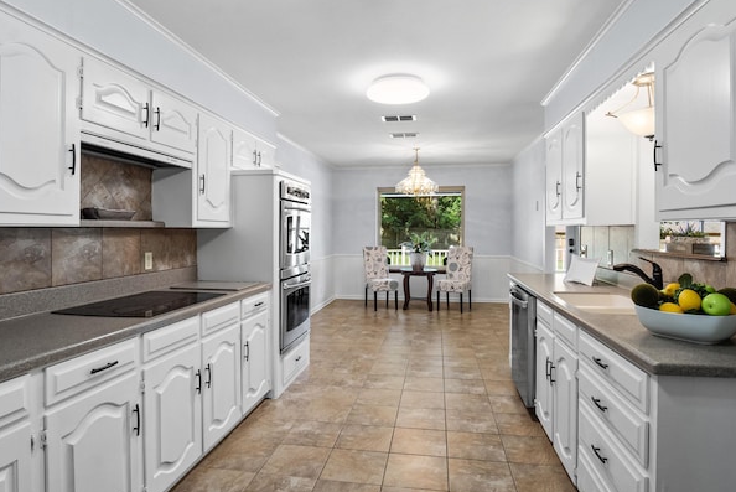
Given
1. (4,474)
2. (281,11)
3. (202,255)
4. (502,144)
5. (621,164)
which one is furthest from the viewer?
(502,144)

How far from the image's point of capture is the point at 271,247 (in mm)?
3320

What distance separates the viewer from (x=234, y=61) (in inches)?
123

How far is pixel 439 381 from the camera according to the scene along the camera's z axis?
3.80m

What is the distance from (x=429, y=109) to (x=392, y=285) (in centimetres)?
345

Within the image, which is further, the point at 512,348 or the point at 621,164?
the point at 512,348

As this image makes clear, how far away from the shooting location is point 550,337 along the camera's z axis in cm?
257

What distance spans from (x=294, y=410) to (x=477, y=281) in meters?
5.30

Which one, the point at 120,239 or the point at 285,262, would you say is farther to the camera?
the point at 285,262

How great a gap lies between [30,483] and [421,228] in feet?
23.8

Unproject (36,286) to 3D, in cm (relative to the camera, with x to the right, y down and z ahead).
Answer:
(-156, 19, 208)

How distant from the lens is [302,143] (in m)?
5.95

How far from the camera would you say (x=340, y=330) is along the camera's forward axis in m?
5.68

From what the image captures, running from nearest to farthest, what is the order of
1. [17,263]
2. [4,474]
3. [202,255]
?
[4,474]
[17,263]
[202,255]

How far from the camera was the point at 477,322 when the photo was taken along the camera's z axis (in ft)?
20.1

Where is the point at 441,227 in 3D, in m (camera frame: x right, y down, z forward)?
(1.35, -0.34, 8.17)

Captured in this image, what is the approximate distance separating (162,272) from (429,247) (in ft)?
18.3

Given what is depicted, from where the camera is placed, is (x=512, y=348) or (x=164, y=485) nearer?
(x=164, y=485)

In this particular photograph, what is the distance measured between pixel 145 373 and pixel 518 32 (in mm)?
2740

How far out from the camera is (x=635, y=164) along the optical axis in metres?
2.86

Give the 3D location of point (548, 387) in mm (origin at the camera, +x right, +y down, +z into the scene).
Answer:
(1062, 833, 2636)

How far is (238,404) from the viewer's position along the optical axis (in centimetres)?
284

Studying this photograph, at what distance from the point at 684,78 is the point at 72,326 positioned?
102 inches
